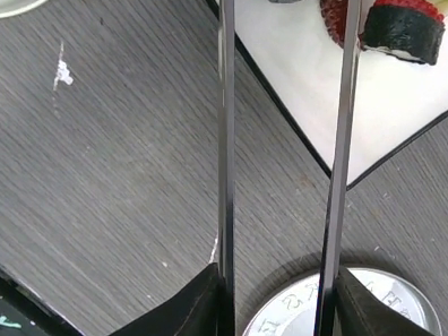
Q1. Looking at this photo, what's the depth of the black-and-white roll located at column 403, row 27? Tell me briefly.
A1. It's about 18.2 centimeters away.

Q2. What lateral offset separates the black-and-white roll located at column 403, row 27 from the gripper's fingertips? Tell me briefly.
A2. Close to 5.2 centimeters to the right.

